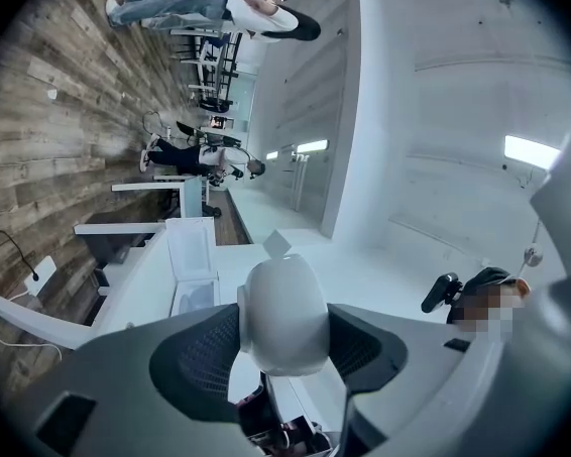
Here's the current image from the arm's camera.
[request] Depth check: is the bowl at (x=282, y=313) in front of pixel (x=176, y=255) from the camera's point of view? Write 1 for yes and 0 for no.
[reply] 1
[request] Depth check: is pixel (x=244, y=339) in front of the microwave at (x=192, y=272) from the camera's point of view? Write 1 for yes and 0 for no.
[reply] 1
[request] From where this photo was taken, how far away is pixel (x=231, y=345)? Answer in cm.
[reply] Roughly 8.4 centimeters.
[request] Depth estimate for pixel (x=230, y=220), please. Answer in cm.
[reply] Roughly 254.3 centimeters.
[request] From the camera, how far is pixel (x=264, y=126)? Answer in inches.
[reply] Roughly 187.0 inches.
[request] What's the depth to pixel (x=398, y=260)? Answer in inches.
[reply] Roughly 62.1 inches.
